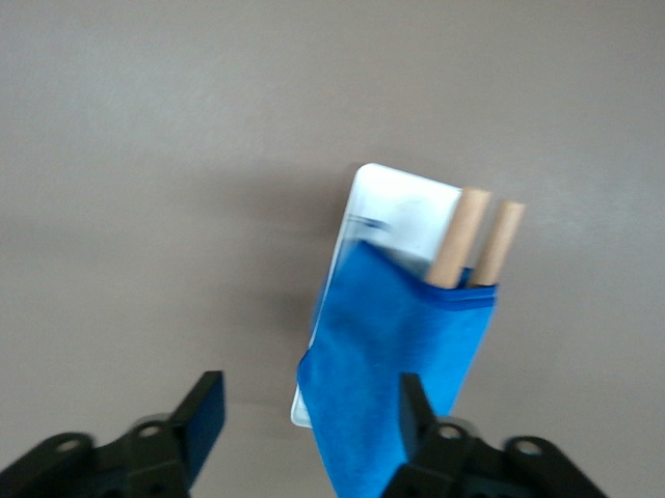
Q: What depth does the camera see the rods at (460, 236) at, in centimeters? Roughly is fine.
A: 21 centimeters.
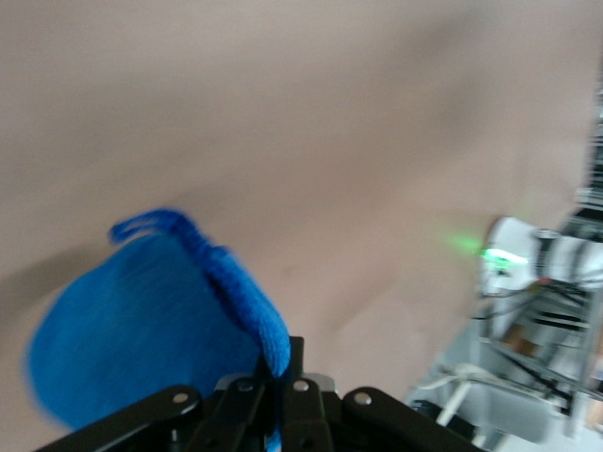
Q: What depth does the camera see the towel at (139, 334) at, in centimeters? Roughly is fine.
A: 27 centimeters.
